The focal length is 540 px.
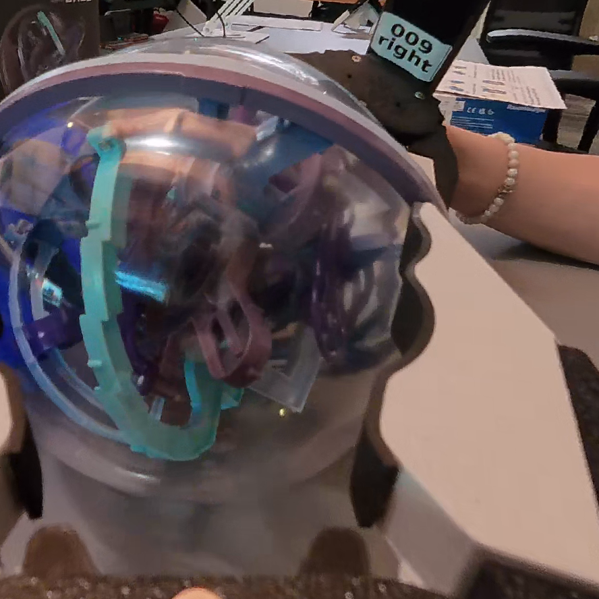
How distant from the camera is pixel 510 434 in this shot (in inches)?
3.20

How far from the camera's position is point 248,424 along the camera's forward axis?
6.26 inches

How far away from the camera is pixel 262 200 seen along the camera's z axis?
131mm

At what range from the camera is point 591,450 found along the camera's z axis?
0.08 metres

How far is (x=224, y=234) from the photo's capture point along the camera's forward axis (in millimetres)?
131

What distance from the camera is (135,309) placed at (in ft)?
0.44

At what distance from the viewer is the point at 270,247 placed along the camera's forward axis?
13.6 centimetres

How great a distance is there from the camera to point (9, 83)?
409 mm

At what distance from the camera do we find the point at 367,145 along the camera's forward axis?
0.429ft
